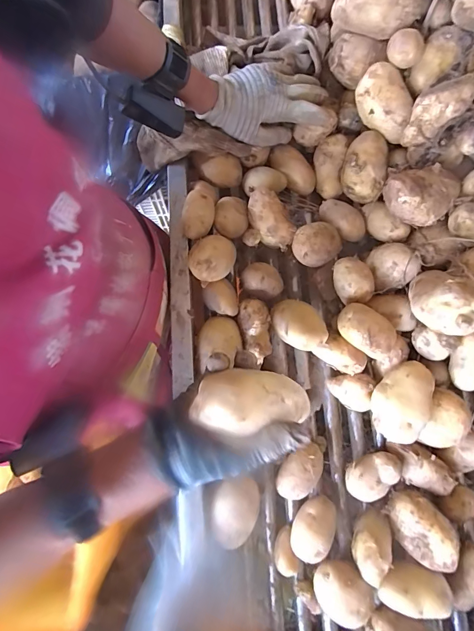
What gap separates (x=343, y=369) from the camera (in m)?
0.454

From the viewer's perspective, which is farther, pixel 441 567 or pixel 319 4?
pixel 319 4

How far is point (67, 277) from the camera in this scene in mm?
241

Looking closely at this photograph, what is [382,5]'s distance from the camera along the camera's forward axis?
401 mm

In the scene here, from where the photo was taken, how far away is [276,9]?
0.587m

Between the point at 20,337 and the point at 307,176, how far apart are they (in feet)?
1.371

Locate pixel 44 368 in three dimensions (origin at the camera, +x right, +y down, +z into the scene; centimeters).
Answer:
(-13.8, 3.6, 25.2)

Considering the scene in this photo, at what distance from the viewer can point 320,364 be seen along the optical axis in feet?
1.613

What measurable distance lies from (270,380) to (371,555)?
0.253 m

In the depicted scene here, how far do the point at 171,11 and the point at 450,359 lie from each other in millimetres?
641

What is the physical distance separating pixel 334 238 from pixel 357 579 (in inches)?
15.39

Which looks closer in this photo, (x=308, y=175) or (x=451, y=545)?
(x=451, y=545)

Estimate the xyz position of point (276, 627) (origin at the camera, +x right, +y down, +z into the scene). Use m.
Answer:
(0.045, 0.363, 0.456)

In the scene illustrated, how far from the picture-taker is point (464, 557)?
446 mm

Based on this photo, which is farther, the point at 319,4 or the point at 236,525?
the point at 319,4

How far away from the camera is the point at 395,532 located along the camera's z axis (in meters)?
0.440

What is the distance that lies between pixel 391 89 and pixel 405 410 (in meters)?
0.390

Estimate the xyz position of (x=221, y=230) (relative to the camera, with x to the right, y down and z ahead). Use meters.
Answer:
(-0.021, -0.113, 0.453)

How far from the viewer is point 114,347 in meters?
0.342

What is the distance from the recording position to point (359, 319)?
1.422 ft

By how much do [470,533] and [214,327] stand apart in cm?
41.2
